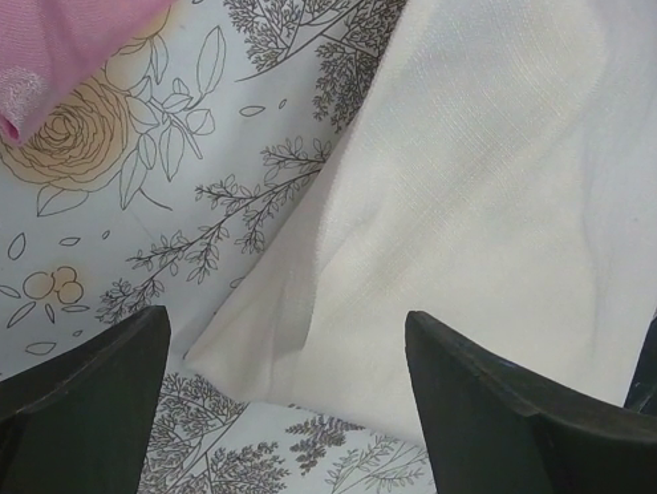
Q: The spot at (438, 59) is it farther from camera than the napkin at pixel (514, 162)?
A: no
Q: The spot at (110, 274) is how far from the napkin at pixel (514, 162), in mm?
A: 150 mm
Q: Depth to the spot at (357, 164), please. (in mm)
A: 172 mm
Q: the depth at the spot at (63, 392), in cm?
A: 8.2 cm
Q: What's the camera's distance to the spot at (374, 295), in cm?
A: 19.8 cm
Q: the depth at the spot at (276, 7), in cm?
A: 16.5 cm
